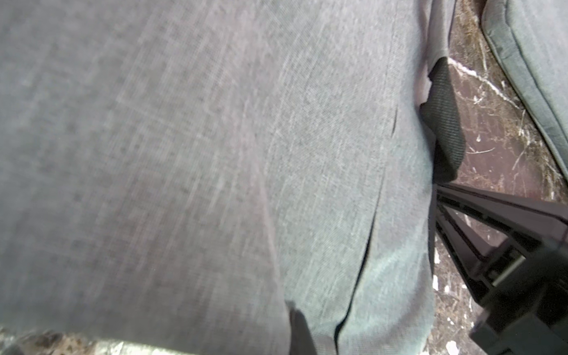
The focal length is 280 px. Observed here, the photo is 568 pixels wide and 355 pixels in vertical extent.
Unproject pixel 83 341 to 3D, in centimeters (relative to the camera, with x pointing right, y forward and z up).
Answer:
(-8.6, 11.9, -6.6)

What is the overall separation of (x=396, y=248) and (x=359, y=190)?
0.045m

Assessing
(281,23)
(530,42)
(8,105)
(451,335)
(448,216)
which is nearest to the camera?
(8,105)

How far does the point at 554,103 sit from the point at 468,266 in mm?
282

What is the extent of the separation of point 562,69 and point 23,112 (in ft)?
1.561

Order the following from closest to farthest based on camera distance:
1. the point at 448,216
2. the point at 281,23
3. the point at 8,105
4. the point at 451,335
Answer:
the point at 8,105, the point at 281,23, the point at 448,216, the point at 451,335

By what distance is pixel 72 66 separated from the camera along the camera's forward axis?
7.2 centimetres

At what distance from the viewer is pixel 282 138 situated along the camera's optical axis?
10.6 centimetres

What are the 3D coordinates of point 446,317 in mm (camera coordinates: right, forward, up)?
(150, 258, -121)

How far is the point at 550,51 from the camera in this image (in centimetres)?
30.3

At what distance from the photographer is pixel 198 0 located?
0.087 metres

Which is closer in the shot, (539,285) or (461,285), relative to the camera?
(539,285)

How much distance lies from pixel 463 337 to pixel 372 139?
0.809 ft

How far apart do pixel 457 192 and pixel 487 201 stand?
1.6cm

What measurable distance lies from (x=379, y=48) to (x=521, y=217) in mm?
121

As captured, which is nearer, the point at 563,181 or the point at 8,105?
the point at 8,105

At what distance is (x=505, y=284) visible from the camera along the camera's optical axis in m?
0.162

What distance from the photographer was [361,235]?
13.7 centimetres

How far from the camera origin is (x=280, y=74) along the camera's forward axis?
105 millimetres

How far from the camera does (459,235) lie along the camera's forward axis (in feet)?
0.661

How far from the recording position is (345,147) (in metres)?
0.127

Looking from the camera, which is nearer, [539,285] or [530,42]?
[539,285]

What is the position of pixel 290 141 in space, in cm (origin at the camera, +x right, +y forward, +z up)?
(0.2, 10.8, 1.3)
